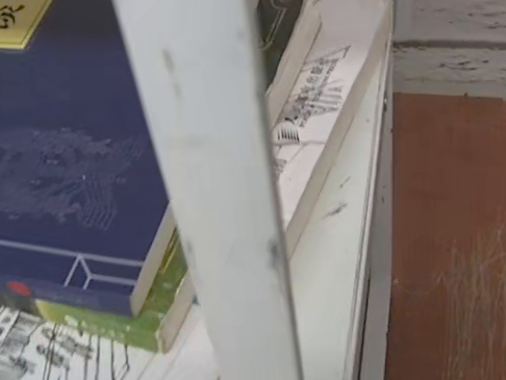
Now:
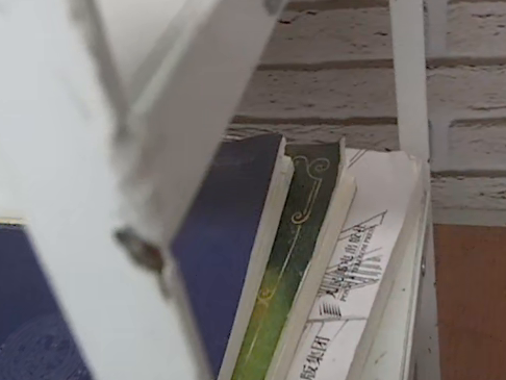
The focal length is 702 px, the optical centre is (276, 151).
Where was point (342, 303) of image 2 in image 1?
[300, 129]
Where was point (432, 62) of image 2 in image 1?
out of view
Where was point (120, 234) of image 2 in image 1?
moved
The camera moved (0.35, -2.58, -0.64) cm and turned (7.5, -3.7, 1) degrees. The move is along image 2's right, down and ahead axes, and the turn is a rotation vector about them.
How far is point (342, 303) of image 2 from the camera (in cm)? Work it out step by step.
In image 1: (300, 129)
Lens distortion: small, but non-square pixels can throw off triangulation
Depth by eye: about 23.9 cm
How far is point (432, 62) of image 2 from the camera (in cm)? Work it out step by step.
In image 1: out of view, so can't triangulate
Depth by eye: about 50.8 cm
